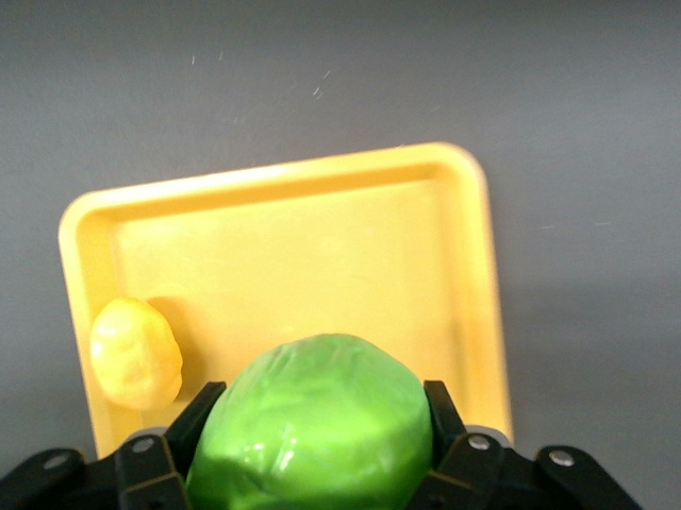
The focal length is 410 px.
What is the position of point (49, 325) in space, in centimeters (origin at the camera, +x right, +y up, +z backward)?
(-25.5, -6.0, -35.3)

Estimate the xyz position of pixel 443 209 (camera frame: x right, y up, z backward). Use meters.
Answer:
(0.080, 0.037, -0.328)

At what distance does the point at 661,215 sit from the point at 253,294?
1.091 ft

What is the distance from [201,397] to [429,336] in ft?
0.757

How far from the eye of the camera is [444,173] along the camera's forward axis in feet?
1.022

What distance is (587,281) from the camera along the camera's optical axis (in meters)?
0.329

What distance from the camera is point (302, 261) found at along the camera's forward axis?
0.337 meters

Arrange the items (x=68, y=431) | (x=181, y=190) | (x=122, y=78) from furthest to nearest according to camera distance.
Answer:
(x=68, y=431)
(x=122, y=78)
(x=181, y=190)

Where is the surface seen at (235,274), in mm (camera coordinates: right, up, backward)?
(-89, -15, -341)

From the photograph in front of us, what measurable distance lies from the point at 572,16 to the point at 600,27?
0.074 ft

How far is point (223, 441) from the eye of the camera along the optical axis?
0.116 meters

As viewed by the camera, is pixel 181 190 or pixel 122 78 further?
pixel 122 78

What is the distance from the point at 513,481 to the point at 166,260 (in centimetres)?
31.2

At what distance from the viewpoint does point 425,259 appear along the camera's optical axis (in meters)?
0.332

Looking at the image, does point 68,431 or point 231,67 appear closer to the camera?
point 231,67

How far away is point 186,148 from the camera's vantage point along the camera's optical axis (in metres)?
0.336

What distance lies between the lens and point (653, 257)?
1.068ft

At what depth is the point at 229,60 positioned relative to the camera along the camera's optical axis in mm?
329

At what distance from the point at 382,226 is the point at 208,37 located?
0.679 ft

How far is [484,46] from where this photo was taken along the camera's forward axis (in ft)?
1.046

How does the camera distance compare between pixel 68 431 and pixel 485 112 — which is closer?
pixel 485 112

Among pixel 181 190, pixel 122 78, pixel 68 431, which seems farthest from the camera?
pixel 68 431

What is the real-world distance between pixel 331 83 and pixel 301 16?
57 millimetres
